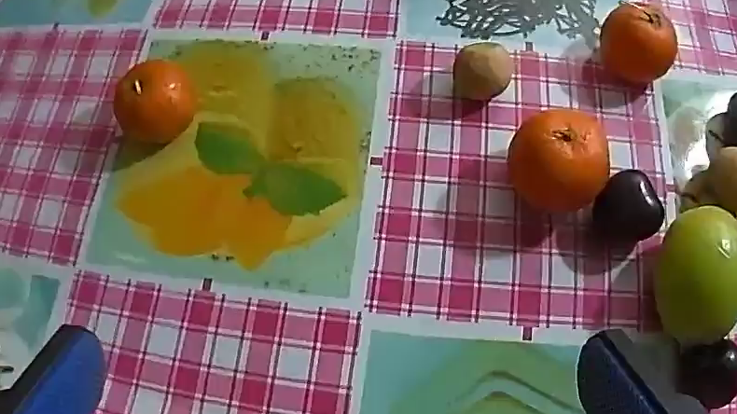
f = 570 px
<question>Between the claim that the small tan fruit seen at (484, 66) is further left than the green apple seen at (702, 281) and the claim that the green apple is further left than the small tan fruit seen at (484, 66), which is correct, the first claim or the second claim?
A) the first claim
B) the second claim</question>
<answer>A</answer>
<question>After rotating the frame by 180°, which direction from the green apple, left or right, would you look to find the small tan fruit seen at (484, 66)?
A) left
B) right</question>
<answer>B</answer>
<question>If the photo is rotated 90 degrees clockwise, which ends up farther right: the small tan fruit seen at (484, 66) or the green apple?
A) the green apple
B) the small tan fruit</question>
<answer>B</answer>
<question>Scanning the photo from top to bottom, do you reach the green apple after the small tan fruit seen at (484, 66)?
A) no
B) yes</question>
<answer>B</answer>
